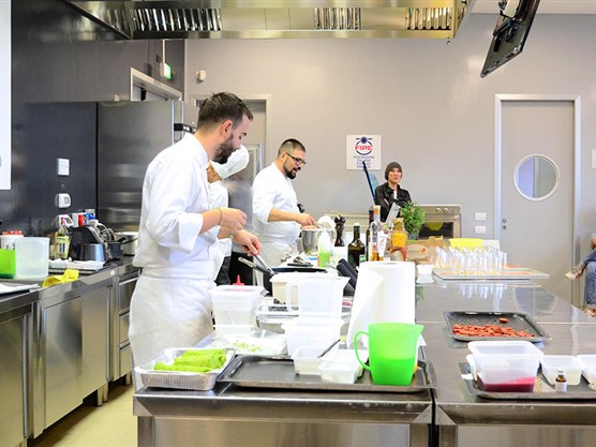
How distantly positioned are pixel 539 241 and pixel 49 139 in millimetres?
5895

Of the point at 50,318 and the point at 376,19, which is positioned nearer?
the point at 50,318

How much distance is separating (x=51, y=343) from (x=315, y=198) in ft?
17.0

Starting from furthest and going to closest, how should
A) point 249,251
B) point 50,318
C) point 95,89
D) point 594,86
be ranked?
point 594,86
point 95,89
point 50,318
point 249,251

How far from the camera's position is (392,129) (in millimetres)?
8517

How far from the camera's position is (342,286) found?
2.25 metres

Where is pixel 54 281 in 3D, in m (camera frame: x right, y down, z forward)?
(-1.27, 0.30, 3.79)

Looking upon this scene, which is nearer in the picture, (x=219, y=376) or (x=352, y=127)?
(x=219, y=376)

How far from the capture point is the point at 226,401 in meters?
1.63

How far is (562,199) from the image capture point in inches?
335

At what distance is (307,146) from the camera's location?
8.61 metres

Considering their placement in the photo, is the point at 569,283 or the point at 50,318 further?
the point at 569,283

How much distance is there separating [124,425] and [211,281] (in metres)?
1.62

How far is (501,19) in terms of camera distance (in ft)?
12.1

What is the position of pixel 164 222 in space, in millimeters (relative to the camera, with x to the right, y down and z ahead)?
(-481, -4, 2611)

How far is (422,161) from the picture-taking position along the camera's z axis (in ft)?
27.9

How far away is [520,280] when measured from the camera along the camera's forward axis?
3914 millimetres

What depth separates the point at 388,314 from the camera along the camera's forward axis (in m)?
1.97

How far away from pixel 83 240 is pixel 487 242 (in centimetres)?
333

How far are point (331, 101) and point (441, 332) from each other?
252 inches

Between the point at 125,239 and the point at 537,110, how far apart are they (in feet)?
17.7

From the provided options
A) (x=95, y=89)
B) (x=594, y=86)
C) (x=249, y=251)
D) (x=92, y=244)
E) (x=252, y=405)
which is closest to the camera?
(x=252, y=405)

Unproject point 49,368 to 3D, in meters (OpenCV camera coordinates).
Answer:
(-1.27, 0.74, 3.73)
